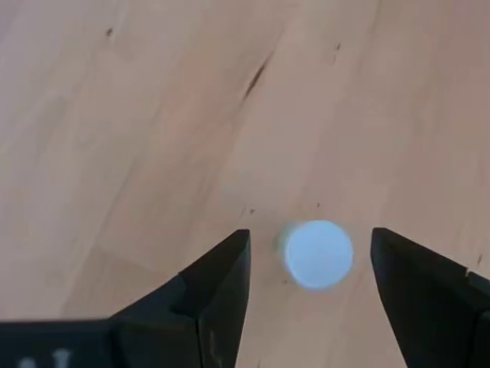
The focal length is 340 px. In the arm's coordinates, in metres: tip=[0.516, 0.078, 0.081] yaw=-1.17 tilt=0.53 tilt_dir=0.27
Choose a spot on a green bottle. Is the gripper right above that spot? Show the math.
Green bottle: at (318, 254)
Spot straight below the gripper: (308, 247)
Offset right in the image ≈ 0.004 m
Offset up in the image ≈ -0.003 m
Image right, in the arm's axes = (cos(yaw), sin(yaw)) = (cos(-1.17), sin(-1.17)) = (0.390, -0.921)
Image up, in the arm's axes = (-sin(yaw), cos(yaw)) = (0.921, 0.390)
Move = offset right × image right + offset up × image up = 0.004 × (0.390, -0.921) + (-0.003) × (0.921, 0.390) = (-0.001, -0.005) m
Goal = tip + move = (0.516, 0.078) + (-0.001, -0.005) = (0.515, 0.073) m
Length of the move = √((-0.001)² + (-0.005)²) = 0.005 m
Lined up (within 0.02 m)? 0.005 < 0.02, so yes
